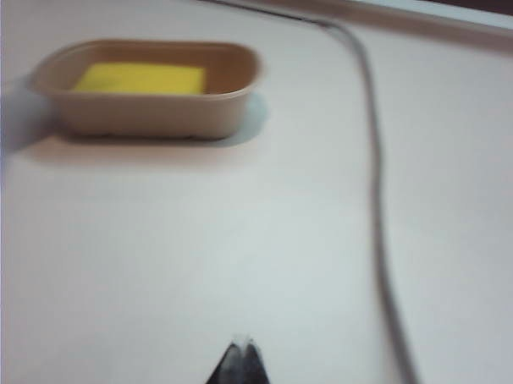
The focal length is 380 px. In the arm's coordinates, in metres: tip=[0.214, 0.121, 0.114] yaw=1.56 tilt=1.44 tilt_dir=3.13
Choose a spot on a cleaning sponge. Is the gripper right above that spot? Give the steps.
Cleaning sponge: at (140, 79)
Spot straight below the gripper: below the image
Offset right in the image ≈ -0.120 m
Offset up in the image ≈ 0.289 m
Image right, in the arm's axes = (cos(yaw), sin(yaw)) = (cos(1.56), sin(1.56)) = (0.011, 1.000)
Image up, in the arm's axes = (-sin(yaw), cos(yaw)) = (-1.000, 0.011)
Move = offset right × image right + offset up × image up = -0.120 × (0.011, 1.000) + 0.289 × (-1.000, 0.011) = (-0.290, -0.117) m
New position = tip + move = (0.214, 0.121) + (-0.290, -0.117) = (-0.076, 0.004) m
Distance to move = √((-0.290)² + (-0.117)²) = 0.313 m
Lined up (within 0.02 m)? 0.313 ≥ 0.02, so no
